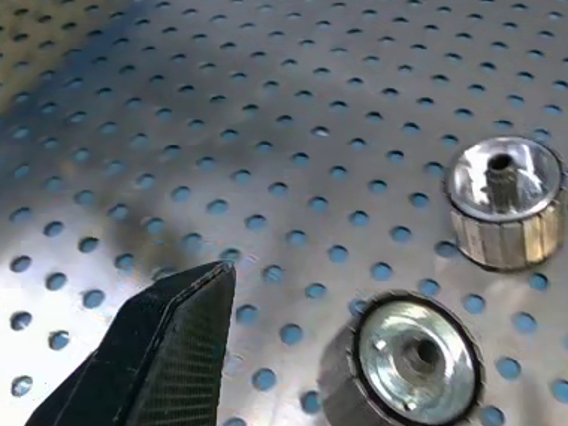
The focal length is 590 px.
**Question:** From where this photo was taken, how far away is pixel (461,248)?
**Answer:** ~182 millimeters

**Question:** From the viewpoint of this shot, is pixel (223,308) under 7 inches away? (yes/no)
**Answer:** yes

